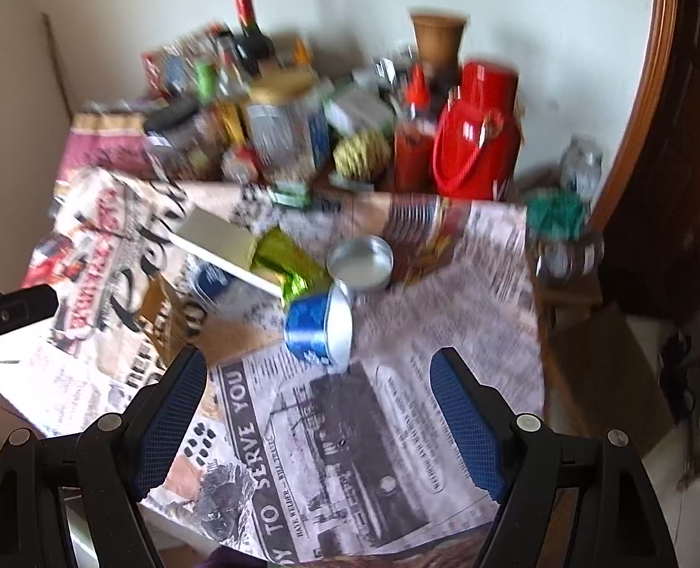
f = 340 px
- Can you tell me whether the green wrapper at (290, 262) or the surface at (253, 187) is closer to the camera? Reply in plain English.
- In the comparison between the green wrapper at (290, 262) and the surface at (253, 187), the closer to the camera is the green wrapper at (290, 262).
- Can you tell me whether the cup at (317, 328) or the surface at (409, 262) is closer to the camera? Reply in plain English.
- In the comparison between the cup at (317, 328) and the surface at (409, 262), the closer to the camera is the cup at (317, 328).
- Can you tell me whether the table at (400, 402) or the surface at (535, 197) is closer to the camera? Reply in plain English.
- In the comparison between the table at (400, 402) and the surface at (535, 197), the closer to the camera is the table at (400, 402).
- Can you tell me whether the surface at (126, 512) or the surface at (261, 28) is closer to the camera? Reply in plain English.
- In the comparison between the surface at (126, 512) and the surface at (261, 28), the closer to the camera is the surface at (126, 512).
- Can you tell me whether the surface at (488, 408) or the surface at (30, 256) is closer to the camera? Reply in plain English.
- In the comparison between the surface at (488, 408) and the surface at (30, 256), the closer to the camera is the surface at (488, 408).
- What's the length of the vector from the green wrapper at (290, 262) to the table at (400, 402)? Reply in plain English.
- The distance separating the green wrapper at (290, 262) and the table at (400, 402) is roughly 0.173 meters.
